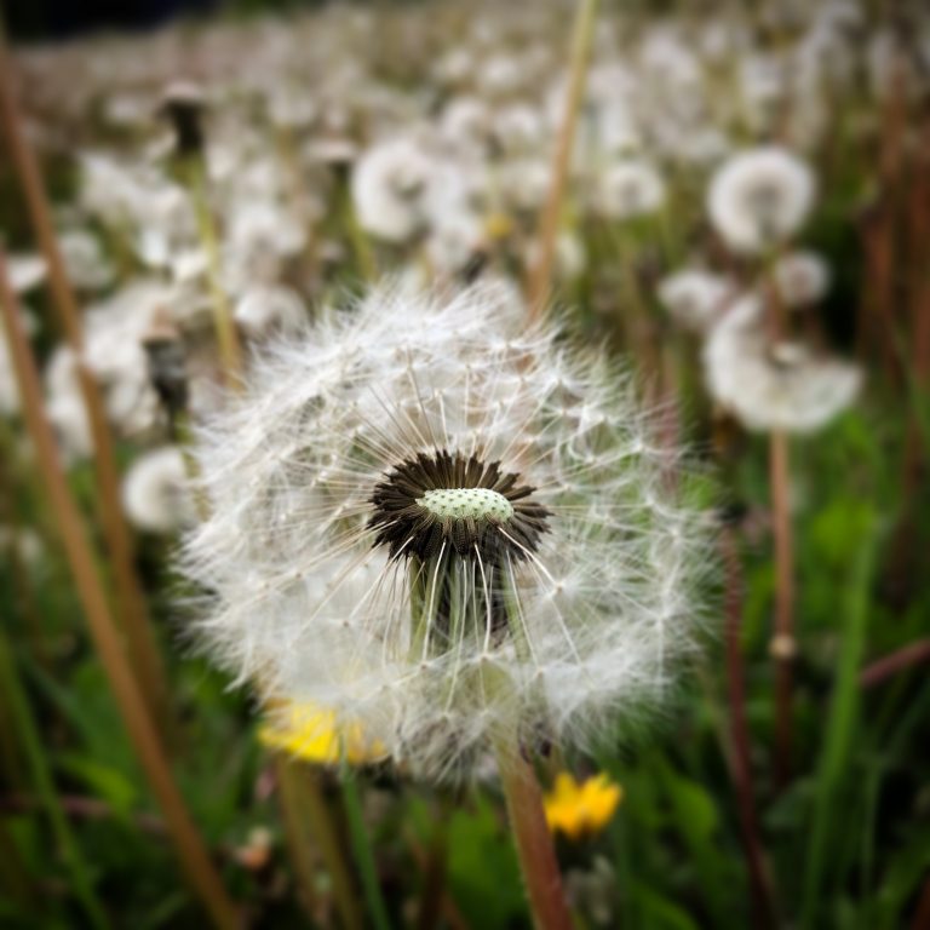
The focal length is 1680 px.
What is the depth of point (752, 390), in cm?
48.5
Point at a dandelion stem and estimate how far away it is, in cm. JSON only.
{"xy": [784, 602], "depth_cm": 47.0}
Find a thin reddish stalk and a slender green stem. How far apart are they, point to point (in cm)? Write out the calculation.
Thin reddish stalk: at (742, 741), depth ≈ 43.1 cm
Slender green stem: at (839, 725), depth ≈ 43.7 cm
Difference in the image plane ≈ 2.6 cm
Depth difference = 43.7 − 43.1 = 0.6 cm
Distance = √(difference in the image plane² + depth difference²) = √(2.6² + 0.6²) = 2.7 cm
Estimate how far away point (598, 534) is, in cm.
34.3
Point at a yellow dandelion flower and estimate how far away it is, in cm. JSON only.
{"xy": [319, 738], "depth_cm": 35.1}
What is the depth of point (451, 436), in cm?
33.8
